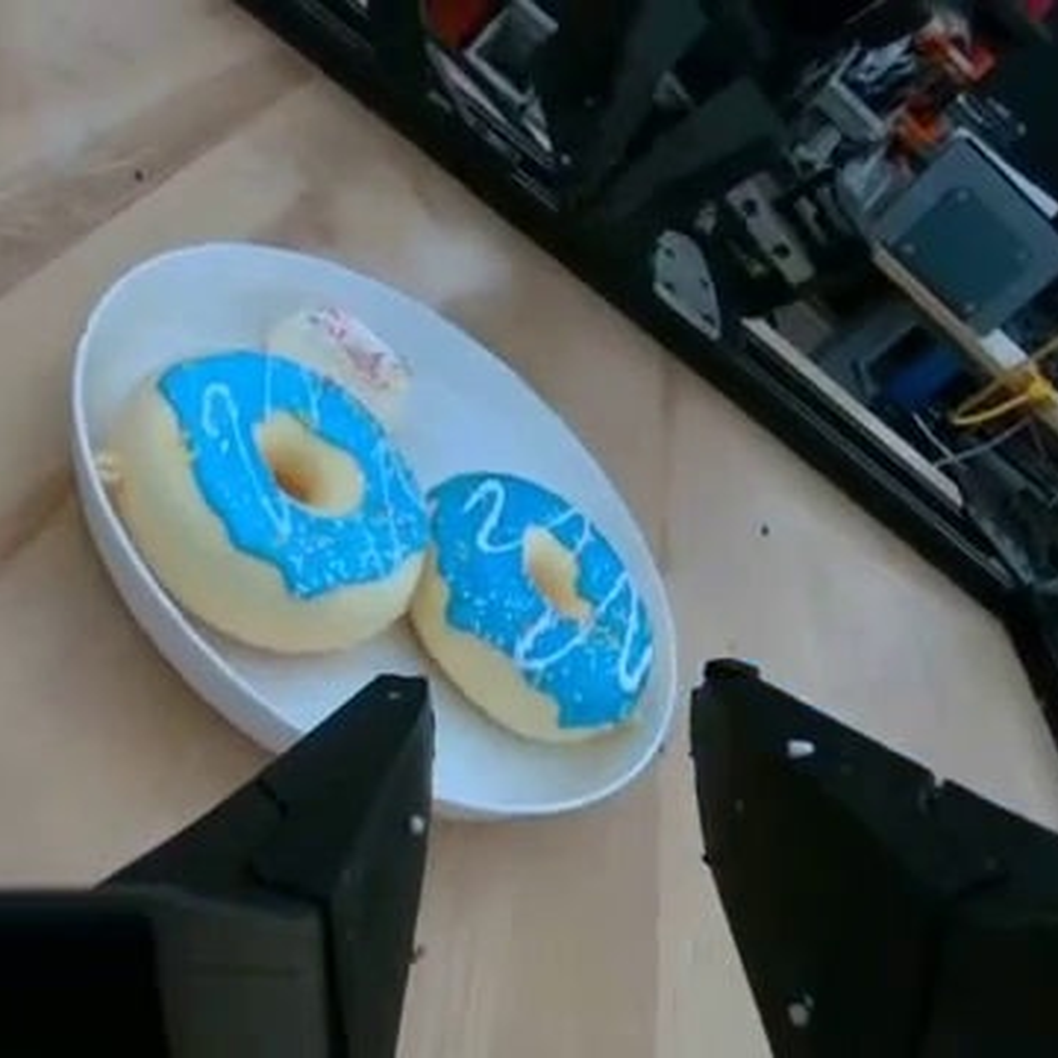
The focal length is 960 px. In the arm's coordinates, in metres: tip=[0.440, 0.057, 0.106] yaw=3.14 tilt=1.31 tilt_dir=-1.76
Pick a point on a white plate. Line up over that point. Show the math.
White plate: pixel (113, 354)
Where the gripper would land: (173, 1038)
Offset right in the image ~ -0.064 m
Offset up in the image ~ 0.138 m
Image right, in the arm's axes = (cos(yaw), sin(yaw)) = (cos(3.14), sin(3.14)) = (-1.000, 0.002)
Image up, in the arm's axes = (-sin(yaw), cos(yaw)) = (-0.002, -1.000)
Move = offset right * image right + offset up * image up = -0.064 * (-1.000, 0.002) + 0.138 * (-0.002, -1.000) = (0.064, -0.138) m
Target = tip + move = (0.440, 0.057) + (0.064, -0.138) = (0.504, -0.081) m
Length of the move = sqrt(0.064**2 + (-0.138)**2) = 0.152 m
Already lined up (within 0.02 m)? 0.152 >= 0.02, so no
